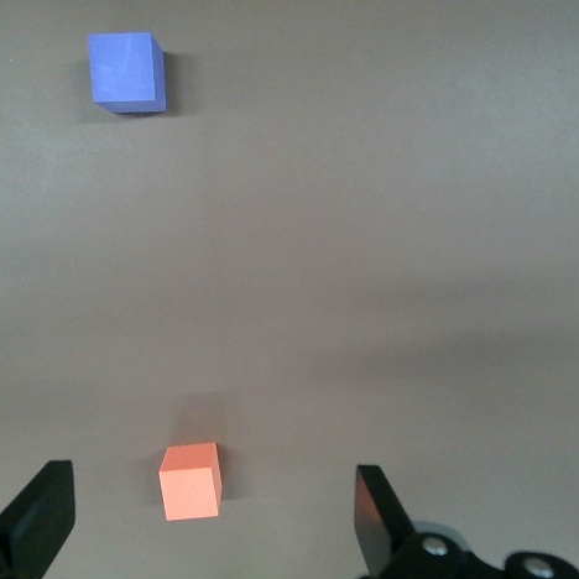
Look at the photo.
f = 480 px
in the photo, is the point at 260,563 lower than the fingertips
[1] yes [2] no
1
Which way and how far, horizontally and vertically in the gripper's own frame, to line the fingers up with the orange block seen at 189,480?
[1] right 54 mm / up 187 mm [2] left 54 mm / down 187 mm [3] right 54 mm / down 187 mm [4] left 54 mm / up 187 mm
2
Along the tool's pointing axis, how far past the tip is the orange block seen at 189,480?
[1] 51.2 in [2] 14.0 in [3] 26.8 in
2
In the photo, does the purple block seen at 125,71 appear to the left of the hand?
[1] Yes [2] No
1
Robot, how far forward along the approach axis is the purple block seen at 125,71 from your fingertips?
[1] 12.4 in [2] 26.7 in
1
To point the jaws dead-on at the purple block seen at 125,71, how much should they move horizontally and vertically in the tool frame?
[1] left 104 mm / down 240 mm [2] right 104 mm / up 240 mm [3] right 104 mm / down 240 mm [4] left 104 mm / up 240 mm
4
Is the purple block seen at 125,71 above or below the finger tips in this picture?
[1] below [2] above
2
